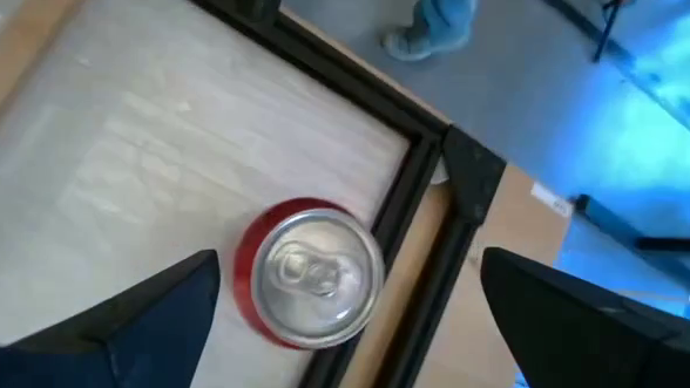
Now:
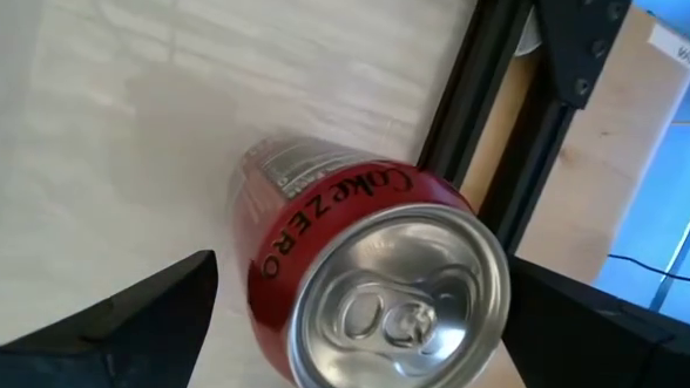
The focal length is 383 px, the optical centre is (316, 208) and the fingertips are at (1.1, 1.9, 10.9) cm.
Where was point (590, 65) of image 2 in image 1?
[483, 198]
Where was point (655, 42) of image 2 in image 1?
[536, 195]
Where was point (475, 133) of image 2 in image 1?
[403, 233]
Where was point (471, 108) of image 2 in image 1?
[399, 211]
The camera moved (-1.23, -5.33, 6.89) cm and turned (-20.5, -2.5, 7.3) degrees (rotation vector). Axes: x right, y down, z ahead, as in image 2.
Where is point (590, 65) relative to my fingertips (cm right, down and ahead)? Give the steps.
Same point in image 1: (483, 198)
Lens distortion: small
With the camera's turn undone = (483, 198) rotated by (20.5, 2.5, -7.3) degrees = (507, 26)
Shift in x = 507 - 590 = -83 px
Pixels from centre = 507 - 316 = 191 px
Depth = (focal length * move right - pixels from centre * move ahead) / shift = (383 * (-1.23) - 191 * 6.89) / (-83) = (-471.09 - 1315.99) / (-83) = -1787.08 / (-83) = 21.5 cm
Right of the camera ≈ 15.6 cm
Down from the camera ≈ -8.2 cm
Offset = (right, down, depth) - fingertips = (15.6, -8.2, 21.5) - (1.1, 1.9, 10.9) = (14.5, -10.1, 10.6) cm
Between the fingers? no
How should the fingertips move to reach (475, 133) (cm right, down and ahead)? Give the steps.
Same point in image 1: (403, 233)
Lens distortion: small
With the camera's turn undone = (403, 233) rotated by (20.5, 2.5, -7.3) degrees = (419, 79)
Shift in x = 419 - 475 = -56 px
Pixels from centre = 419 - 316 = 103 px
Depth = (focal length * move right - pixels from centre * move ahead) / shift = (383 * (-1.23) - 103 * 6.89) / (-56) = (-471.09 - 709.67) / (-56) = -1180.76 / (-56) = 21.1 cm
Right of the camera = (x - centre x) * depth / focal length = (475 - 316) * 21.1 / 383 = 8.8 cm
Down from the camera = (y - centre y) * depth / focal length = (133 - 208) * 21.1 / 383 = -4.1 cm
Offset = (right, down, depth) - fingertips = (8.8, -4.1, 21.1) - (1.1, 1.9, 10.9) = (7.7, -6.0, 10.2) cm
Between the fingers? no
